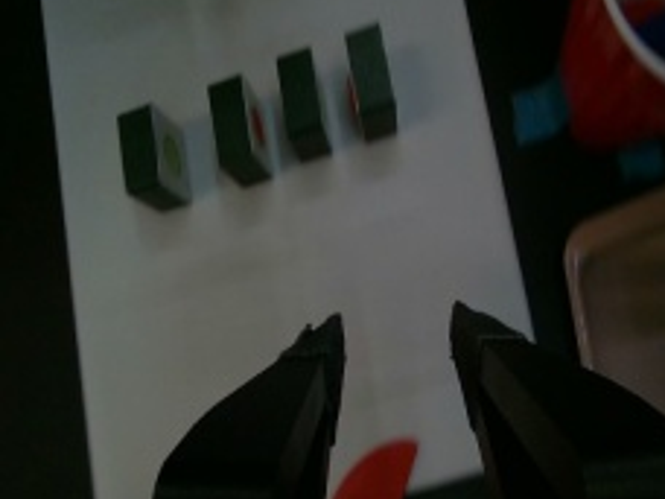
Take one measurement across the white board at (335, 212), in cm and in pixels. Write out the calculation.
Real span ≈ 27.2 cm
Edge pixels: (67, 241), (502, 195)
Apparent span = √((502 − 67)² + (241 − 195)²) = 437 px
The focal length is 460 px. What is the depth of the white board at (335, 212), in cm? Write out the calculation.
Depth = focal length × real span / apparent span = 460 × 27.2 / 437 = 28.6 cm
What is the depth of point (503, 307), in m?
0.26
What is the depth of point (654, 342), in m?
0.25
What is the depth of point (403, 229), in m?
0.27
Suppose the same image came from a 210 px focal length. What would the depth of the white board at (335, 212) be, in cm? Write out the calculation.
Depth = focal length × real span / apparent span = 210 × 27.2 / 437 = 13.1 cm
